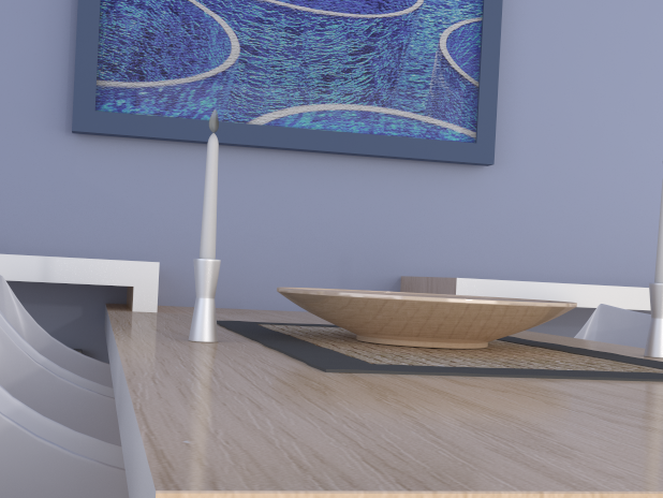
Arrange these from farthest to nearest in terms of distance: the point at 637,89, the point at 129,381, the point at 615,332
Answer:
the point at 637,89 > the point at 615,332 > the point at 129,381

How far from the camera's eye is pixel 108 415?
1572 millimetres

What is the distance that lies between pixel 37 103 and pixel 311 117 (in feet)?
2.56

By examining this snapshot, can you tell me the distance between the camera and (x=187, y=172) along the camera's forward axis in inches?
109

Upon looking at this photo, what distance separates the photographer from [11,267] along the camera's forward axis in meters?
2.21

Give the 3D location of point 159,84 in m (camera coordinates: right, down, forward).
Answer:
(-0.49, -0.46, 2.69)

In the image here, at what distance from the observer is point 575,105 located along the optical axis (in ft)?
10.1

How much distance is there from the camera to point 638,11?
3135 mm

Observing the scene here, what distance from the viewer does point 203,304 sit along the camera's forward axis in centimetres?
140

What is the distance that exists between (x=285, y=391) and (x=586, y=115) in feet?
8.04

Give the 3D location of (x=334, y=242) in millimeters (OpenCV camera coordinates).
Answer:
(7, -21, 2875)

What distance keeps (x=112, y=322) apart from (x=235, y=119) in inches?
43.2

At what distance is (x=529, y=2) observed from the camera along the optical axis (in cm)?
304

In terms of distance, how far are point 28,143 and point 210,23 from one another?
24.3 inches

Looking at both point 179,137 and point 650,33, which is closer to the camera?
point 179,137

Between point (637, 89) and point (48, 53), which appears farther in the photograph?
point (637, 89)

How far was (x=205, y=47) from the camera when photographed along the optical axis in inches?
107

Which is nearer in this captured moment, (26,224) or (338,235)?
(26,224)

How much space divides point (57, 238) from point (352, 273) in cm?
87

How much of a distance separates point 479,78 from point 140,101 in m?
1.02

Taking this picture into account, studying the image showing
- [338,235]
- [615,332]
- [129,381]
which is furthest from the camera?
[338,235]

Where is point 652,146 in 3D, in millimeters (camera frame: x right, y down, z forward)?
(1042, -331, 3139)

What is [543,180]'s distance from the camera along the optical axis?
304cm
